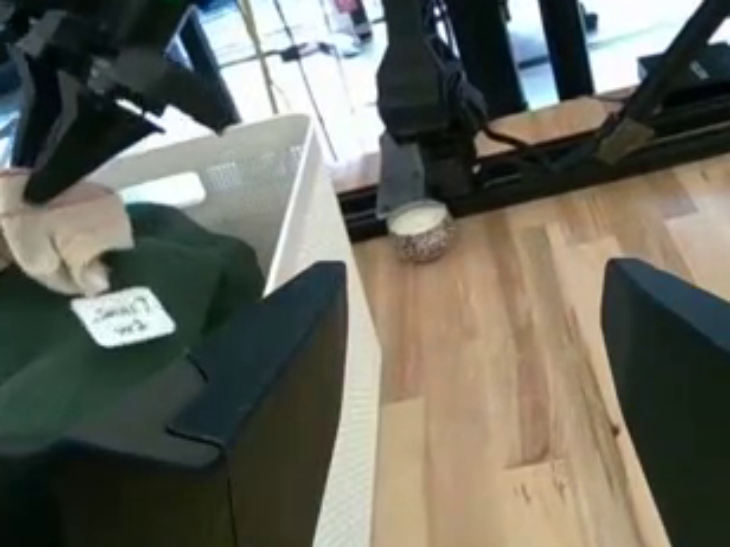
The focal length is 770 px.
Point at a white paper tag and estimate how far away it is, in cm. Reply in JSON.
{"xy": [122, 316], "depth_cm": 44.4}
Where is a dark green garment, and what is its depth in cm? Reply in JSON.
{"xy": [13, 368], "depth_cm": 44.3}
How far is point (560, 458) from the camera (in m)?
0.516
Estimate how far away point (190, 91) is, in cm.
38.6
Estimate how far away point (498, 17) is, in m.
1.059
